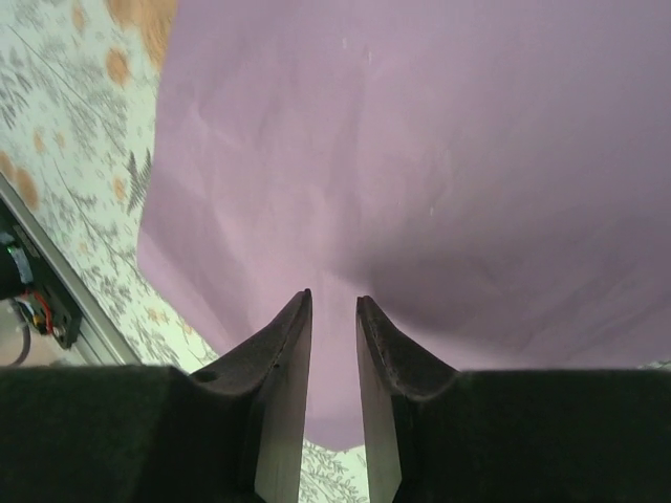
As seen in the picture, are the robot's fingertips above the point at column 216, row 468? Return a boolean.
True
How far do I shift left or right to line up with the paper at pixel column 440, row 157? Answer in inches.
right by 1.5
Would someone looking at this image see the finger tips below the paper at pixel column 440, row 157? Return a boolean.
True
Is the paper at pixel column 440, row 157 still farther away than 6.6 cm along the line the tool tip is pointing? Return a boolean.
False
